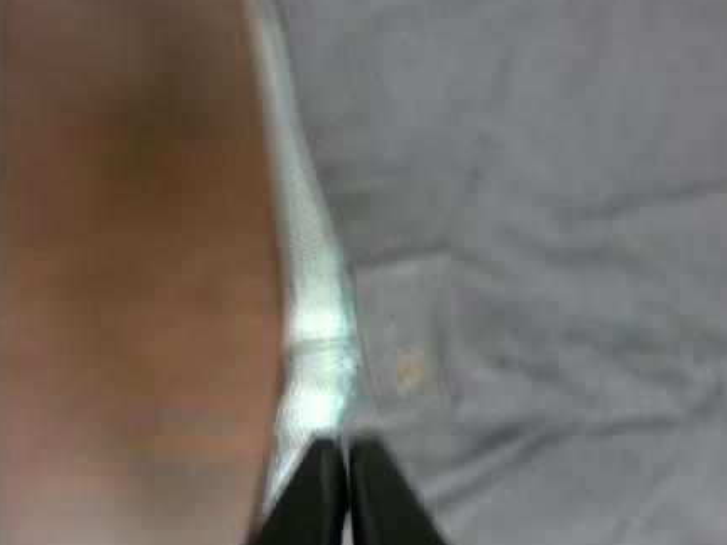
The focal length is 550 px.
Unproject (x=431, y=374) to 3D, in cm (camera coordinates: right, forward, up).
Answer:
(3.2, 25.8, -4.8)

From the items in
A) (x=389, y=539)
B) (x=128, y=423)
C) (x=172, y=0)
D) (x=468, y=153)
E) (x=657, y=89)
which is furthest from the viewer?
(x=657, y=89)

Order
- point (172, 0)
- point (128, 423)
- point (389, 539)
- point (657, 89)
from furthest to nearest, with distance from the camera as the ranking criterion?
point (657, 89) > point (172, 0) > point (128, 423) > point (389, 539)

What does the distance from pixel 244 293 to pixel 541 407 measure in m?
0.157

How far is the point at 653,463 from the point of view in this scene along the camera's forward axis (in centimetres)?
29.6

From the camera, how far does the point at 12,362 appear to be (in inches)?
7.80

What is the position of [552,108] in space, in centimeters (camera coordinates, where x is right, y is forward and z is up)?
(10.8, 31.3, 9.3)

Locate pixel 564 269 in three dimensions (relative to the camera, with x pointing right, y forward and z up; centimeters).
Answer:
(10.7, 29.5, 0.1)

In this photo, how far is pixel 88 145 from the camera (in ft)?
0.719

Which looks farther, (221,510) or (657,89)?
(657,89)

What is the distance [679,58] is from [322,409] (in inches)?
12.71

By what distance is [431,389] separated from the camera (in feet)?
0.842

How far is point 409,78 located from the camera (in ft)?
0.923

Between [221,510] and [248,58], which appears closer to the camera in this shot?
[221,510]

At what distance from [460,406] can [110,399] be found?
0.153m

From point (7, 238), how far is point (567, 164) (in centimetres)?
27.6

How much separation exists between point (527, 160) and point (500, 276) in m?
0.069

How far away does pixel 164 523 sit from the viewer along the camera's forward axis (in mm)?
209

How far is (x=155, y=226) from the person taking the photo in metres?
0.224

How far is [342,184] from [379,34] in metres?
0.085

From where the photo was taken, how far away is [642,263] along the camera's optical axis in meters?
0.316

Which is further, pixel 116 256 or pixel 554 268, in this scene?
pixel 554 268

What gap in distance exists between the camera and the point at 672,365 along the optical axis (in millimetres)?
312
